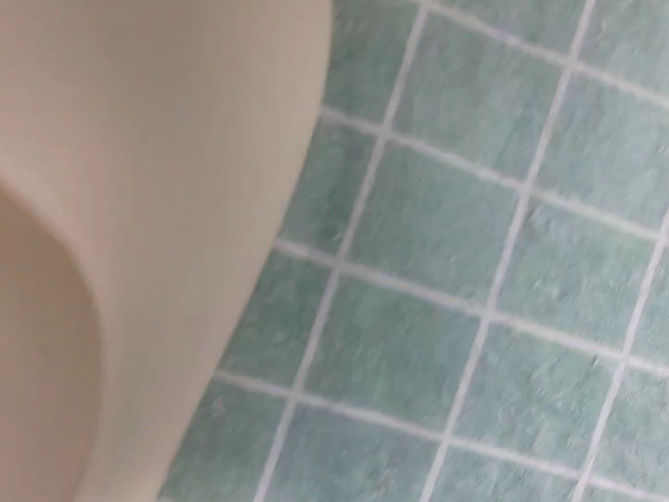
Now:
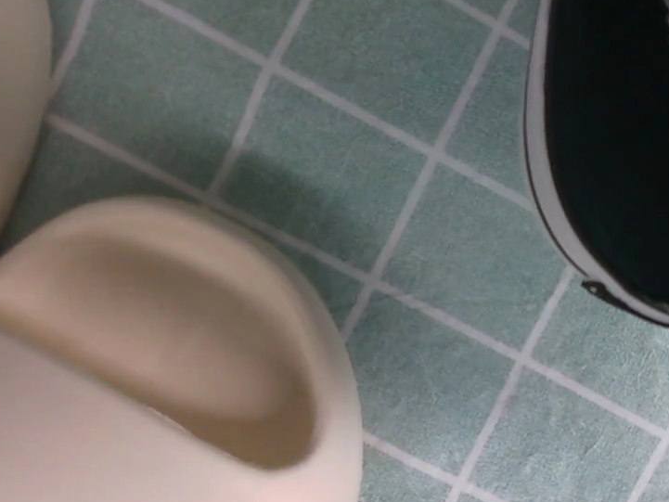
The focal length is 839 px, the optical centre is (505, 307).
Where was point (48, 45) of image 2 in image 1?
out of view
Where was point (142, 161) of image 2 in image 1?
out of view
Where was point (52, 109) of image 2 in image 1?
out of view
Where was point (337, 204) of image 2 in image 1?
out of view
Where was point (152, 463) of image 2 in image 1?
out of view
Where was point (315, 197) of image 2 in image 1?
out of view
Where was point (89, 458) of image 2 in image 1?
out of view
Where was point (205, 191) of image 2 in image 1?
out of view
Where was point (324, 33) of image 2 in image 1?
out of view
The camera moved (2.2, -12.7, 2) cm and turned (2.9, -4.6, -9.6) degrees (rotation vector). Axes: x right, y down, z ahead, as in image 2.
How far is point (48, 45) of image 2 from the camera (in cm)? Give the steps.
Match in image 1: out of view, so can't triangulate
Depth ≈ 21.3 cm
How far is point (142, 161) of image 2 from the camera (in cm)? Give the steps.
Match in image 1: out of view, so can't triangulate
Depth ≈ 22.5 cm
